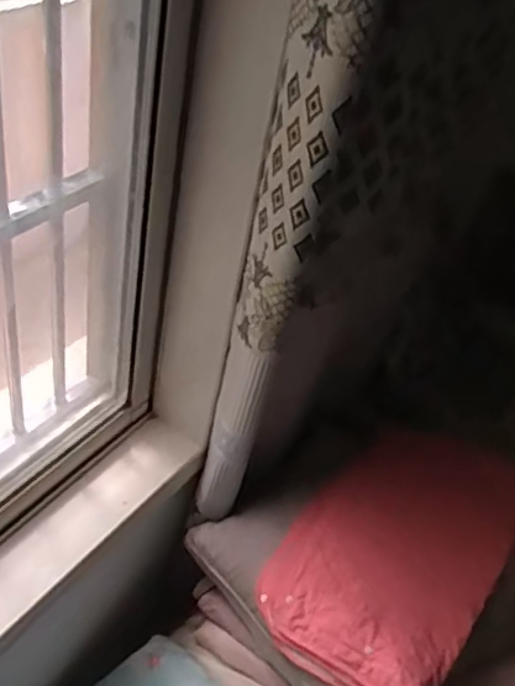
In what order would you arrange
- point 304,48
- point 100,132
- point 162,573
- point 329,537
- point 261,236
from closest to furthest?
point 304,48
point 261,236
point 100,132
point 329,537
point 162,573

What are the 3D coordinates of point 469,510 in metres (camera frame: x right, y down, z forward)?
(0.346, 0.283, 1.210)

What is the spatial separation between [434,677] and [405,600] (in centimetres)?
12.0

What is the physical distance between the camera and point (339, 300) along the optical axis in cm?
114.3

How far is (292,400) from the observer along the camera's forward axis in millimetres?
1288

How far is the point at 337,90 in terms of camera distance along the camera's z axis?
772mm

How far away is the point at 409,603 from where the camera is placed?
3.724 ft

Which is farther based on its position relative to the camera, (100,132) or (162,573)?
(162,573)

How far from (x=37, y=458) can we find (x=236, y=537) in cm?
37.6

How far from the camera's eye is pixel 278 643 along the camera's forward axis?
44.49 inches

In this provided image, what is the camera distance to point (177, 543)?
1407mm

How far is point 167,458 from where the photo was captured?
120.0cm

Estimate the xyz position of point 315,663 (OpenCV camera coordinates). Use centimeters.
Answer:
(9.1, 51.1, 110.4)

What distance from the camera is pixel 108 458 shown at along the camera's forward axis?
3.899ft

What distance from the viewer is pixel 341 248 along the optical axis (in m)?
1.06

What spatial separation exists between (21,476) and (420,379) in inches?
35.13

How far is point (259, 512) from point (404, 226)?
1.816 ft

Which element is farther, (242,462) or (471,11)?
(242,462)

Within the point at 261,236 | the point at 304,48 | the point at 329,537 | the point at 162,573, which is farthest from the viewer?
the point at 162,573

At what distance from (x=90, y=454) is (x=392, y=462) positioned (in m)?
0.52

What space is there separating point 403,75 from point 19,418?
27.55 inches

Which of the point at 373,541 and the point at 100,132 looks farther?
the point at 373,541

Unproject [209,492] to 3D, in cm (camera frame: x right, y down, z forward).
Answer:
(-8.6, 26.5, 122.1)
